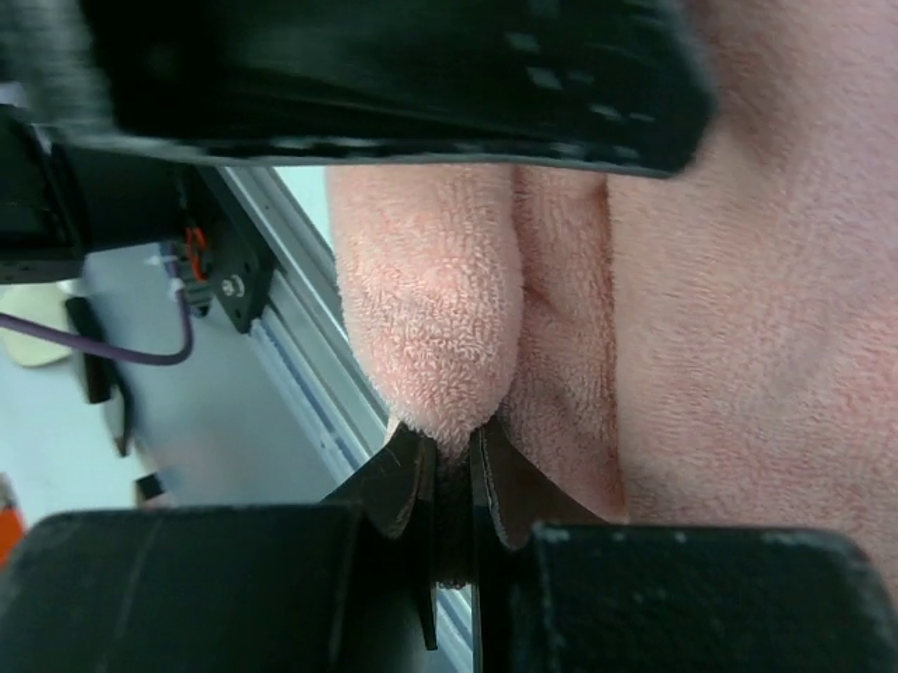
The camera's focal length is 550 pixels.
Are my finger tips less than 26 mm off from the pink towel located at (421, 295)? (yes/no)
No

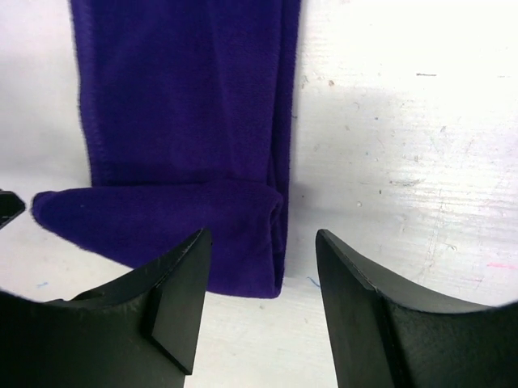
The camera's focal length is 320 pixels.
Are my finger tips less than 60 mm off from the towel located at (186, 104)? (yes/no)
No

